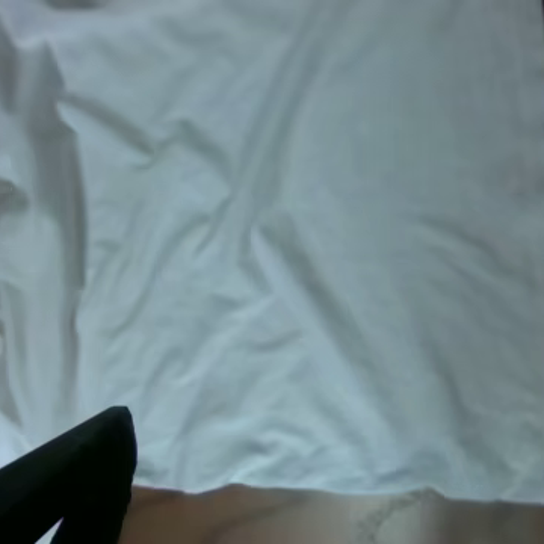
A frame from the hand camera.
### Question for the scene: gripper goes 20 in ahead in its facing direction — is the white cloth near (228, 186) still beyond it? Return a boolean.
False

### is the white cloth left of the jaws
Return a boolean.
True

